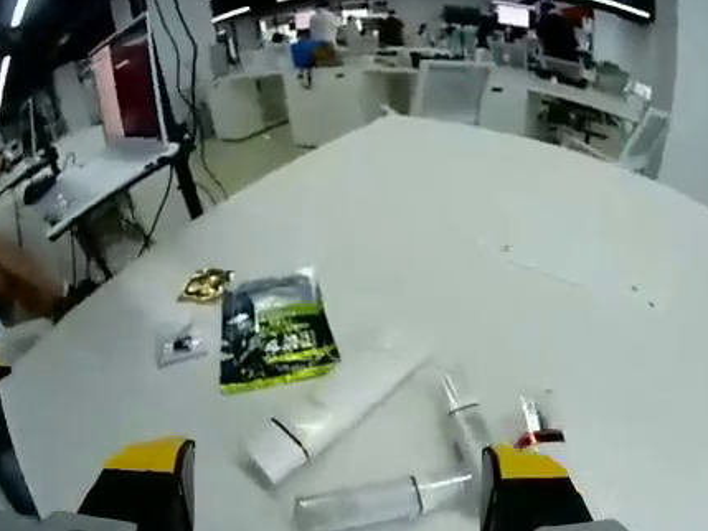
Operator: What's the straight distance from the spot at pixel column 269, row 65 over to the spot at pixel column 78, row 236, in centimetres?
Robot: Looks like 239.9 cm.
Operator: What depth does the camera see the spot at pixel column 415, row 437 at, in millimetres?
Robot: That's 253 mm.
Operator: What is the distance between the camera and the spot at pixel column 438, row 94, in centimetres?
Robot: Roughly 153.5 cm from the viewpoint.
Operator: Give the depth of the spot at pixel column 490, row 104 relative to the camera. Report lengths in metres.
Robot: 1.897 m from the camera.
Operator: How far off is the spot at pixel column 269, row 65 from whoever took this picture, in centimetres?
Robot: Close to 281.2 cm.
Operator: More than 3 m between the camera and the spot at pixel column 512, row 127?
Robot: No
